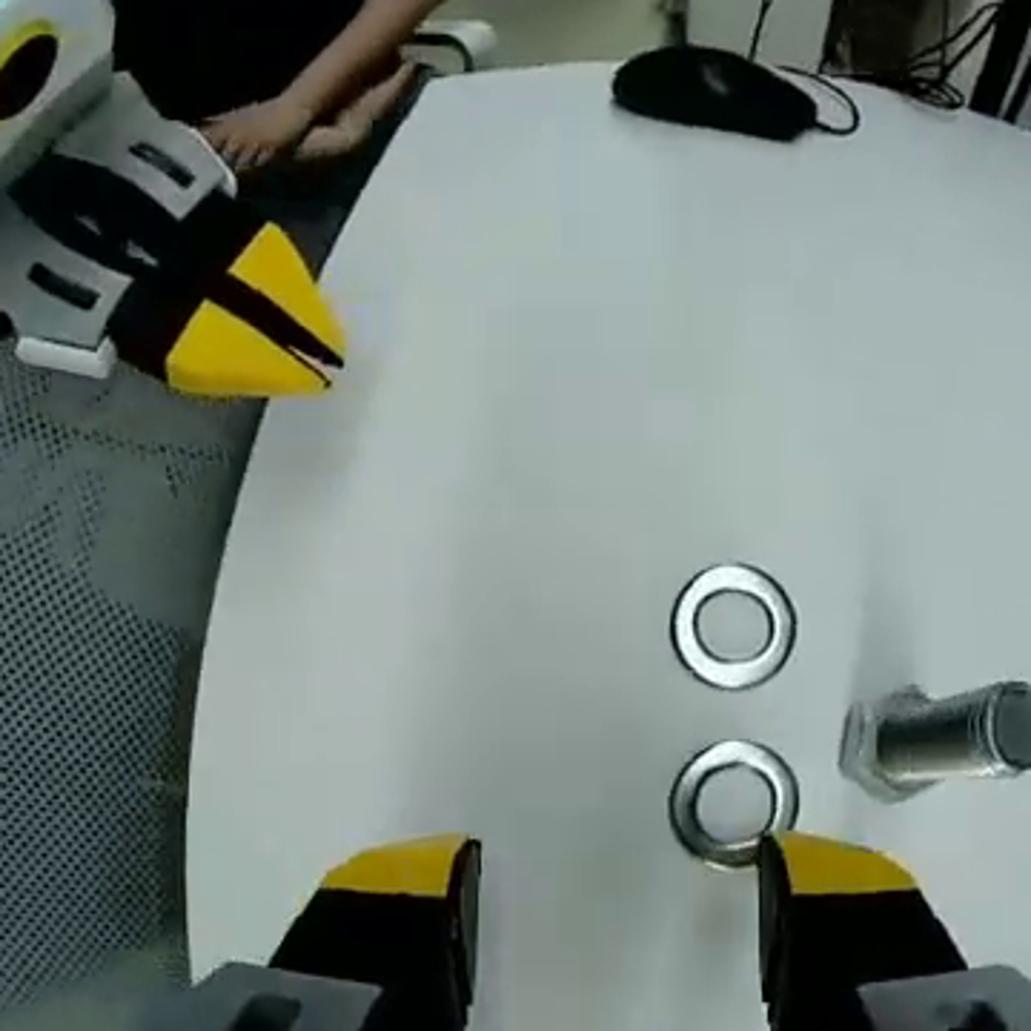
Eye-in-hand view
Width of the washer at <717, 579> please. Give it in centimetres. about 3.7 centimetres
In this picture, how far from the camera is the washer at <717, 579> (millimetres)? about 176 millimetres
